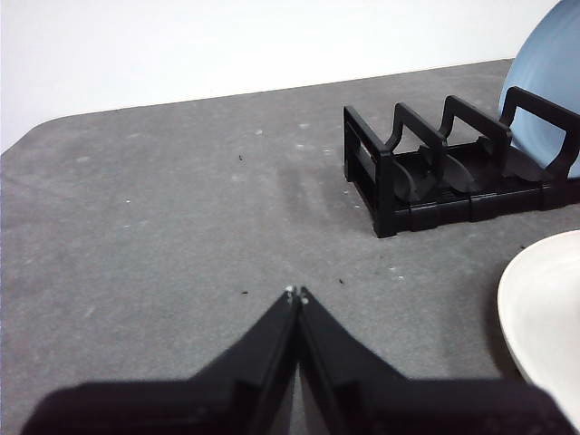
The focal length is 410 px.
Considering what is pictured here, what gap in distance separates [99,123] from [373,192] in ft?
1.675

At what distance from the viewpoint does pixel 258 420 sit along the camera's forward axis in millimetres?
71

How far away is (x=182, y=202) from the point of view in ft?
1.396

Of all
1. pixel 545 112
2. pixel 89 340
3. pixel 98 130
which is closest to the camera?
pixel 89 340

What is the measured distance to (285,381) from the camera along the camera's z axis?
98mm

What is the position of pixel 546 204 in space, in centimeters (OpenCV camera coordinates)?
(21.6, -1.2, 35.8)

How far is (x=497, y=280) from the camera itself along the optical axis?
0.972 ft

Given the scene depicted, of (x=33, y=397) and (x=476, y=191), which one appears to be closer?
(x=33, y=397)

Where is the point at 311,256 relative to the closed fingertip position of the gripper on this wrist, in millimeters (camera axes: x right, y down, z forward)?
(12, 5, 203)

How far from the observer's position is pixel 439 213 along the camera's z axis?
349 mm

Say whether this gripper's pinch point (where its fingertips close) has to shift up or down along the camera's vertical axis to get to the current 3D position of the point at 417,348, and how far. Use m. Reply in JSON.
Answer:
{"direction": "down", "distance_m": 0.053}

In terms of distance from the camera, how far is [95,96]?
71.3 cm

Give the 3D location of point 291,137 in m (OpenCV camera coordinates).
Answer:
(-0.008, -0.108, 0.550)

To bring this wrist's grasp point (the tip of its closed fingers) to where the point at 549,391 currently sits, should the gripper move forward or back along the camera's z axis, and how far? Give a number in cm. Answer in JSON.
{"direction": "forward", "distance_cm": 8.6}

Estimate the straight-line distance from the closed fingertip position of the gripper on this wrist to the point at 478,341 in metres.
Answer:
0.171

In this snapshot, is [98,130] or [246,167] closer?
[246,167]

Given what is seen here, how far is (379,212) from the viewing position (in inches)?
13.39

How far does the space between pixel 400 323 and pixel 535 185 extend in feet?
0.630

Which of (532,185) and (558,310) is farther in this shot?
(532,185)

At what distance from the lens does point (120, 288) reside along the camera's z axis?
0.321 metres

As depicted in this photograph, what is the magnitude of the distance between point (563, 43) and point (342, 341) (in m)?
0.459

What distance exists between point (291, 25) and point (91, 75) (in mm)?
346

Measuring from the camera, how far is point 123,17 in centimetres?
66.0

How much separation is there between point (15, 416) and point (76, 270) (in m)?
0.131

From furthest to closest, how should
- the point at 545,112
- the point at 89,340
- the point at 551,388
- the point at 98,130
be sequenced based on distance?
the point at 98,130, the point at 545,112, the point at 89,340, the point at 551,388

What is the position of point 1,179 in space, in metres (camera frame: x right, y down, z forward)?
(-0.367, -0.048, 0.513)

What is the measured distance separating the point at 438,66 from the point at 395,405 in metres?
0.820
